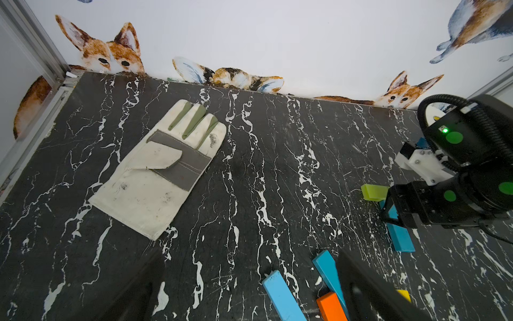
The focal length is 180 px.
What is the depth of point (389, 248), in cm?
33.7
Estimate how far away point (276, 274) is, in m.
0.266
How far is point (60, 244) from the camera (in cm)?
24.7
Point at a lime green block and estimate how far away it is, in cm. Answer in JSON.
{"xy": [374, 192], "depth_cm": 37.6}
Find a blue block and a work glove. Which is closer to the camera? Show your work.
Blue block: at (287, 308), depth ≈ 24.8 cm
Work glove: at (145, 192), depth ≈ 29.8 cm
Comparison: 24.8 < 29.8
Closer to the camera: blue block
